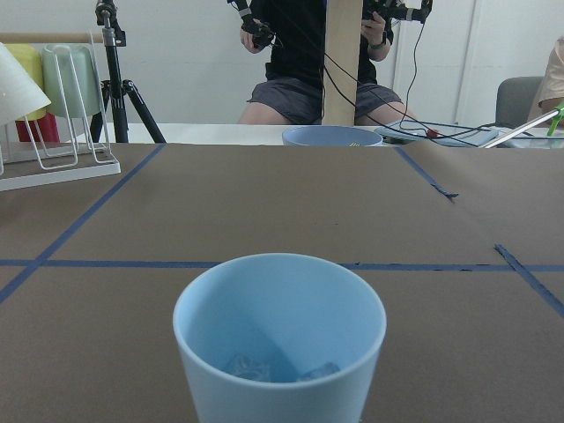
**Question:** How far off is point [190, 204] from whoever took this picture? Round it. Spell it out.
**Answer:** eighteen inches

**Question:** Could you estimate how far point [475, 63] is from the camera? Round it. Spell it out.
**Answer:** ninety-eight inches

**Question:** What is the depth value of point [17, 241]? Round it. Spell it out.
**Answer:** fifteen inches

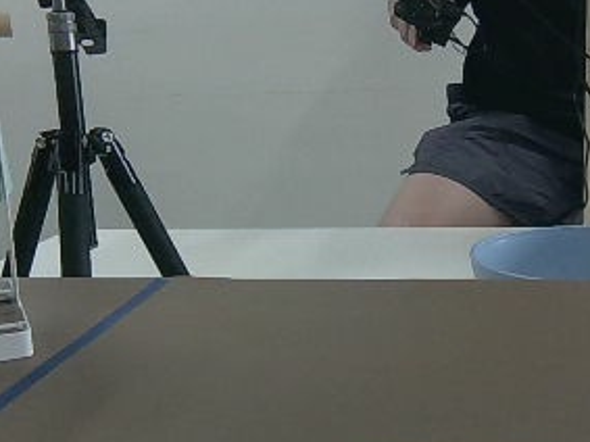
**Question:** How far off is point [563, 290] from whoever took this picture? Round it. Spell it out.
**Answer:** twenty-three inches

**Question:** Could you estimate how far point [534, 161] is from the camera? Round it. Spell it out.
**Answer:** fifty-seven inches

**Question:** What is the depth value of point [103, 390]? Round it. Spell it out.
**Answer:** eighteen inches

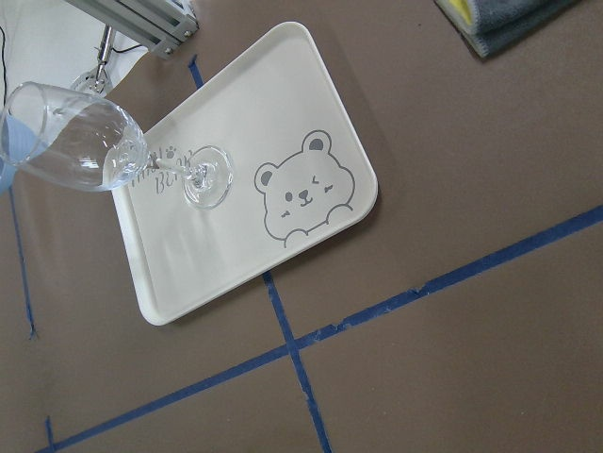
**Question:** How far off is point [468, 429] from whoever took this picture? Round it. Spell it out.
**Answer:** thirteen inches

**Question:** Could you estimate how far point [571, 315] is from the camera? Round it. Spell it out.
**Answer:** twelve inches

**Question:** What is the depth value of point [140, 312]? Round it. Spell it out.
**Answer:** twenty inches

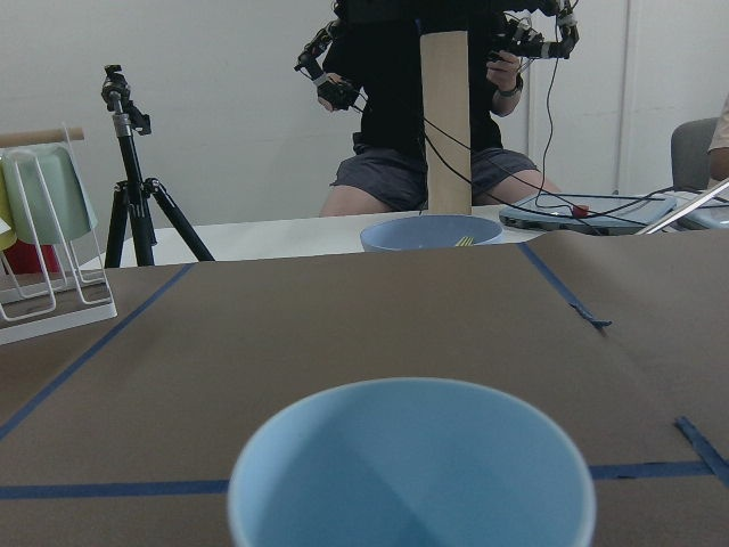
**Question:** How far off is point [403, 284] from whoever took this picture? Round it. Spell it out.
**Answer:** twenty-one inches

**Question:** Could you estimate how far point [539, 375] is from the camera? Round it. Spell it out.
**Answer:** fourteen inches

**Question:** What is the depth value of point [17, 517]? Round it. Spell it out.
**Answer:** ten inches

